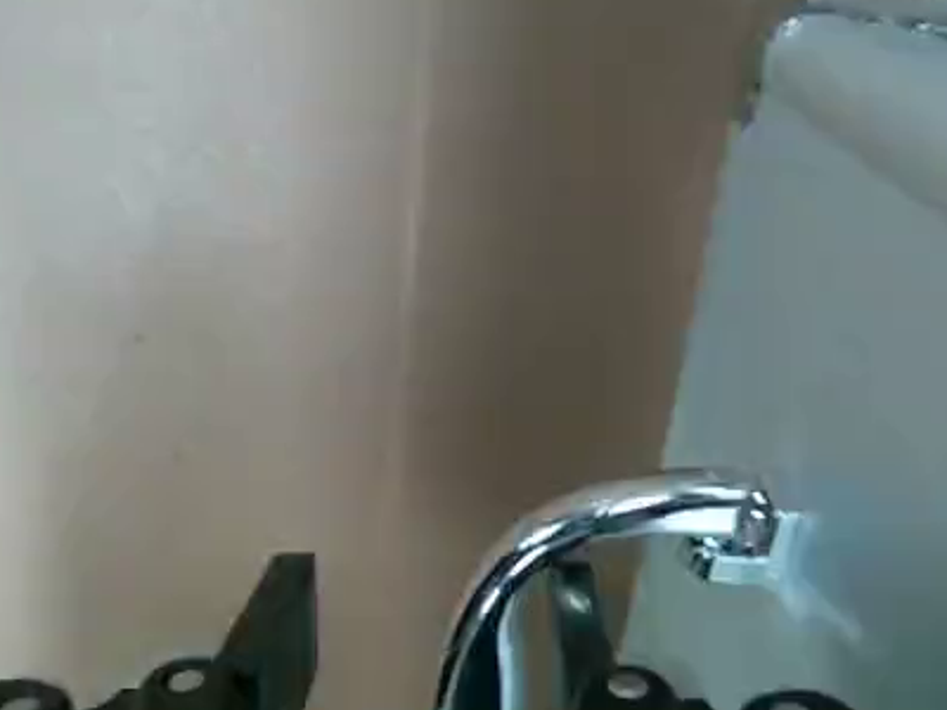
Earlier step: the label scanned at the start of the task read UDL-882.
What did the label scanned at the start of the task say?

It said UDL-882.

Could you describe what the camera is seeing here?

The view shows a plain beige-brown surface on the left and a pale grey-white surface slanting along the right. A shiny curved metal bar rises from the bottom edge and bends to the right, with the dark gripper's jaws on either side of its lower part.

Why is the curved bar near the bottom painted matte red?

It isn't red or matte; the curved bar is shiny, silver-coloured metal.

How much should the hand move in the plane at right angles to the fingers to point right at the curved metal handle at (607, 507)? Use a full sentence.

In the wrist camera view, aligning the jaws with the curved metal handle at (607, 507) takes a move of 1.2 inches to the right and 0.5 inches up.

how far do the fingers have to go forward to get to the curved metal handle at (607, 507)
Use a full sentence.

Moving straight along its axis, the tool tip reaches the level of the curved metal handle at (607, 507) after 0.4 inches.

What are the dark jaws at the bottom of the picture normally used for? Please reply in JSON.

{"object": "gripper jaws", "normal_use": "grasping and holding objects"}

